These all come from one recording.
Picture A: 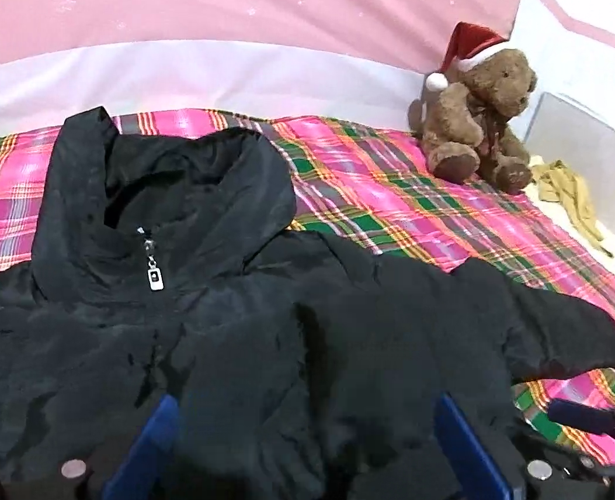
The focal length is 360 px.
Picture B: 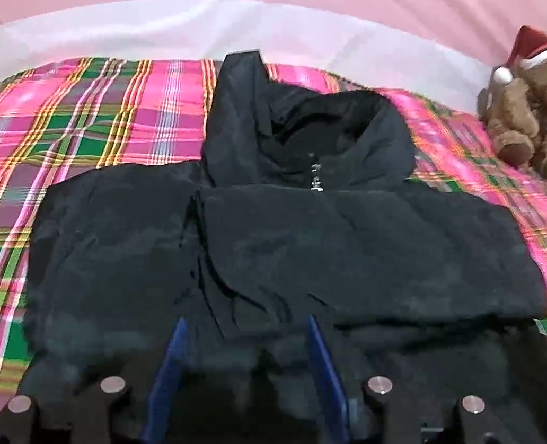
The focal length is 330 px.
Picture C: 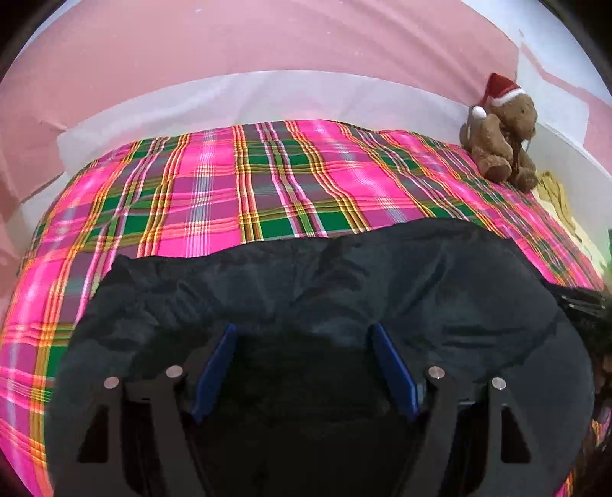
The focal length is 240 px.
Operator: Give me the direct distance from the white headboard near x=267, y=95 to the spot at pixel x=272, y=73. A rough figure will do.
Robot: 65 millimeters
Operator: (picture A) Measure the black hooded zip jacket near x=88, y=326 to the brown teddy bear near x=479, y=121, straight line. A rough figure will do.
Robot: 894 millimeters
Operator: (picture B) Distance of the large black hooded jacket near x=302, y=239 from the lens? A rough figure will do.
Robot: 224 millimeters
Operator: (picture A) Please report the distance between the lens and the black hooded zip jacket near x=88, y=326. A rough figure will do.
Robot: 214 millimeters
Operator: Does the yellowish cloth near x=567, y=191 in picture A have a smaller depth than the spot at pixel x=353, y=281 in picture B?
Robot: No
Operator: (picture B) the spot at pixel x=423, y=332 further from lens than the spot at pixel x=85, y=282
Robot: Yes
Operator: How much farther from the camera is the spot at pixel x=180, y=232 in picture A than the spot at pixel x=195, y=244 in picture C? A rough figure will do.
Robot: 40 millimeters
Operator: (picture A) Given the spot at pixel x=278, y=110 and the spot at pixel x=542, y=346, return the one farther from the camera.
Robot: The spot at pixel x=278, y=110
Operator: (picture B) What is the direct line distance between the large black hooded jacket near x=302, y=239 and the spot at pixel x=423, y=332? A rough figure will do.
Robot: 114 millimeters
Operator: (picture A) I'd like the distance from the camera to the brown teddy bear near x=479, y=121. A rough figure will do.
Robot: 781 millimeters
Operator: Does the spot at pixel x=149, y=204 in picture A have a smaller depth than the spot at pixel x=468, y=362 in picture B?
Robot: No
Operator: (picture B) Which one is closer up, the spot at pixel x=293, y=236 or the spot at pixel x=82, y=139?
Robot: The spot at pixel x=293, y=236
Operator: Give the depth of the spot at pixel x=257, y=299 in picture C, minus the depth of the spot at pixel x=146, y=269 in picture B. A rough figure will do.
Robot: -67 millimeters
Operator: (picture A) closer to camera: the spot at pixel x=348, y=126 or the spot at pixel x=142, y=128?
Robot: The spot at pixel x=142, y=128
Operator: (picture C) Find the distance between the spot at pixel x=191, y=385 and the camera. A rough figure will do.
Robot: 66 millimeters
